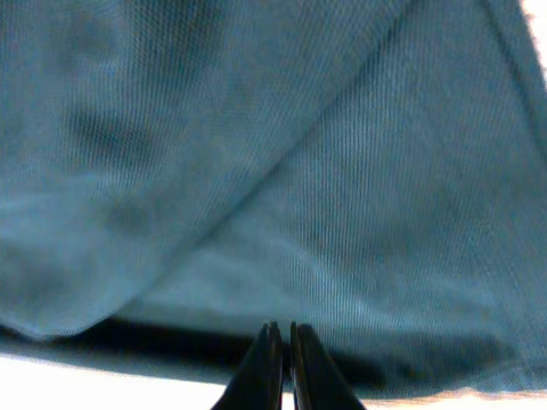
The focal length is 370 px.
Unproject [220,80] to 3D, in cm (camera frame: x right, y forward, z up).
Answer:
(-1.2, 8.7, 2.9)

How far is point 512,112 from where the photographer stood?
0.248 ft

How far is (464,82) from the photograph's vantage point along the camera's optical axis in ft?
0.245

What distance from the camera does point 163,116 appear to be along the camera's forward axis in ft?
0.316

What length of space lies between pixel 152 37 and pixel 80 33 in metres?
0.021

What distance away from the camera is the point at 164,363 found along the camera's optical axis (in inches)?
6.67

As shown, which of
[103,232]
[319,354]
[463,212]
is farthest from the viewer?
[103,232]

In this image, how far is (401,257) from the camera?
0.104 meters

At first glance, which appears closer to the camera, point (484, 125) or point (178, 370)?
point (484, 125)

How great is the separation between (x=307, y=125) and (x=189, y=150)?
0.034 metres

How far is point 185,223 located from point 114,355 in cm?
10.0

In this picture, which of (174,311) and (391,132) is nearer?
(391,132)

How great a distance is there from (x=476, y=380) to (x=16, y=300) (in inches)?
7.57

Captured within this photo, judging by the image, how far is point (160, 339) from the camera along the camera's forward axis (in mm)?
164

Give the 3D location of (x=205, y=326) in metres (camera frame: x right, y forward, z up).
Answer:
(-0.027, 0.149, -0.048)

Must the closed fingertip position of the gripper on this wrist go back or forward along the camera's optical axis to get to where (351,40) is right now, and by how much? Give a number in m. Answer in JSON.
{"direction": "back", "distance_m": 0.021}

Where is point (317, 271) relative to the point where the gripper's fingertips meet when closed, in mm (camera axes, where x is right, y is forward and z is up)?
(8, 19, 14)

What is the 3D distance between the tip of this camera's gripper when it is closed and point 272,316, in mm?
39

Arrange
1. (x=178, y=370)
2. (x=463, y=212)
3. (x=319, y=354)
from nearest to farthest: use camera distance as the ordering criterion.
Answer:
(x=319, y=354)
(x=463, y=212)
(x=178, y=370)

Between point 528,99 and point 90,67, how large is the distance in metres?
0.101

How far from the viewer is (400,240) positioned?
0.332ft

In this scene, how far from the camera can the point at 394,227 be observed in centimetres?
9.9

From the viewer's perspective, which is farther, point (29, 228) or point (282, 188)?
point (29, 228)

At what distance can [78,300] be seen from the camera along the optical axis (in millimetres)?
157

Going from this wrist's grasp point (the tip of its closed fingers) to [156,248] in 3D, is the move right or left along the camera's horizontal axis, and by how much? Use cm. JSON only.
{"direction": "left", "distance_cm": 4.4}

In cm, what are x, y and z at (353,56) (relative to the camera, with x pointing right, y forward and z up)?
(1.7, 7.5, 3.1)

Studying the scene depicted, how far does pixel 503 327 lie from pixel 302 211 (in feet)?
0.237
